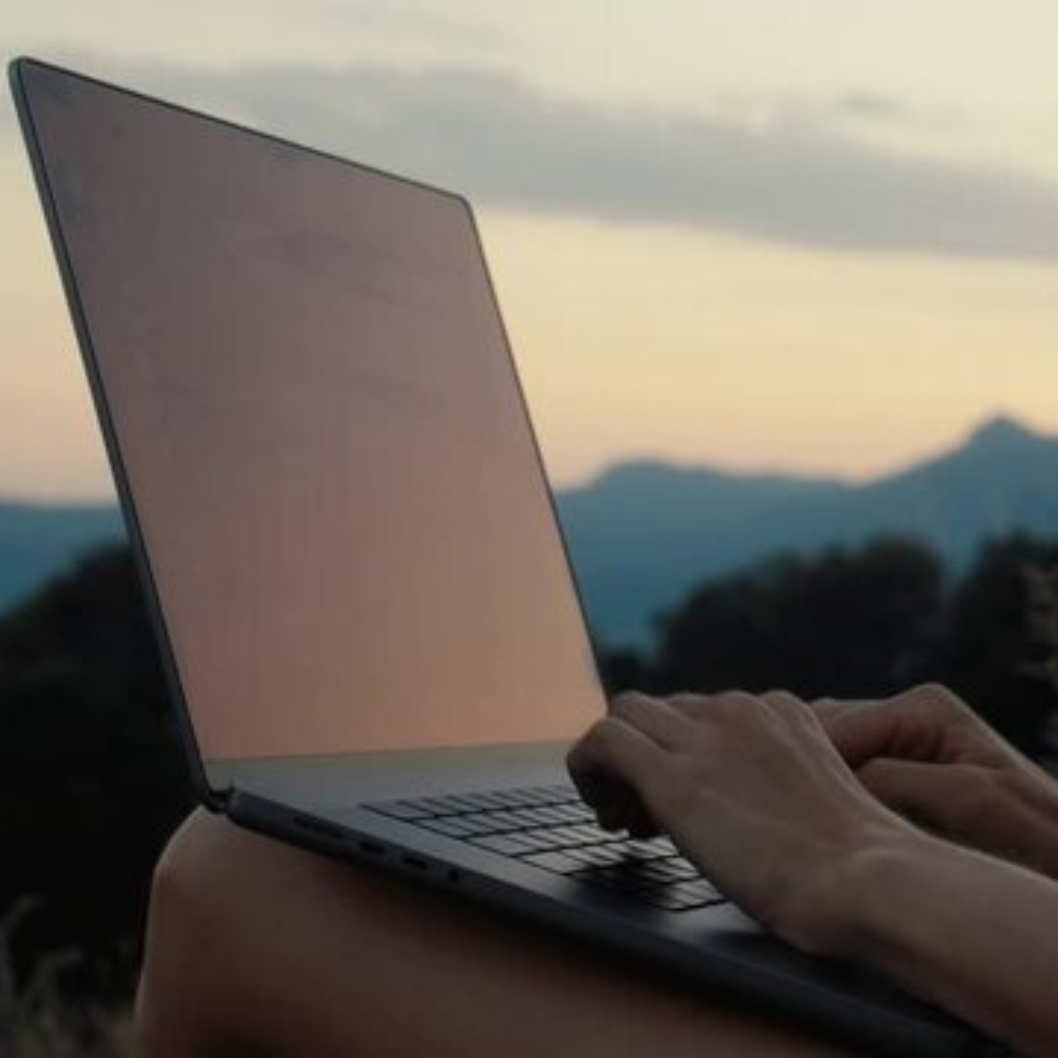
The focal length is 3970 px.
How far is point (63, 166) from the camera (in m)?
1.359
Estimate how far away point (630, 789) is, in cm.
121.1
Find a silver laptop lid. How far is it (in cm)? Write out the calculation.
Location: (310, 436)
Opposite edges: (121, 89), (468, 742)
Size in the image = √((468 − 121)² + (742 − 89)²) = 739 px
Physical size ≈ 26.8 cm
Distance from the camera = focal length × physical size ÷ size in the image = 3970 × 26.8 ÷ 739 = 144.0 cm
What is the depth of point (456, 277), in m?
1.580
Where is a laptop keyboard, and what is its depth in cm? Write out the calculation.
Location: (562, 841)
Opposite edges: (365, 806), (724, 897)
Size in the image = √((724 − 365)² + (897 − 806)²) = 370 px
Physical size ≈ 12.1 cm
Distance from the camera = focal length × physical size ÷ size in the image = 3970 × 12.1 ÷ 370 = 129.8 cm
